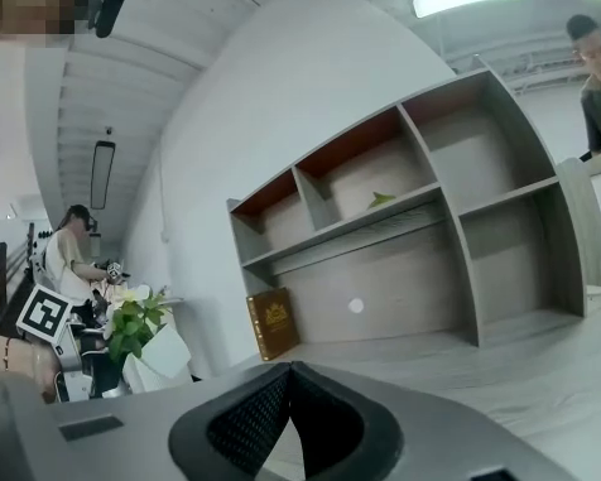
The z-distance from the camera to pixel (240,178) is 859 millimeters.
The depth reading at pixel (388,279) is 501 millimeters.
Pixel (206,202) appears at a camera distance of 1023 millimeters.
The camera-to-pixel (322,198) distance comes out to 601 millimeters.
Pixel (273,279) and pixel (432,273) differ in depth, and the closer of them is pixel (432,273).
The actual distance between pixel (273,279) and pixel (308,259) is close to 184 millimeters.
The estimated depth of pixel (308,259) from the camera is 629 millimeters.
